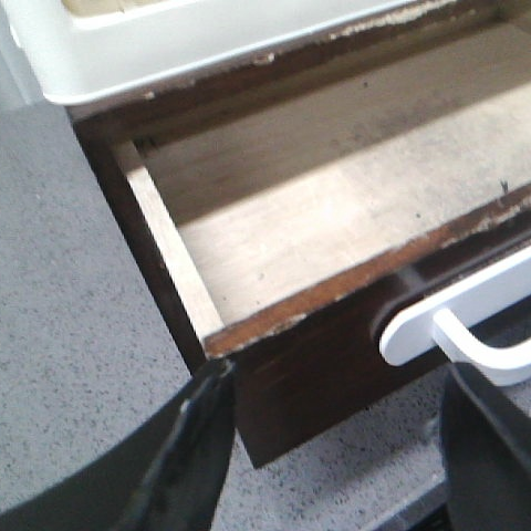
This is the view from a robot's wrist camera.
sideways move to the drawer at pixel (349, 199): Right 1 cm
the drawer at pixel (349, 199) distance from viewpoint: 31 cm
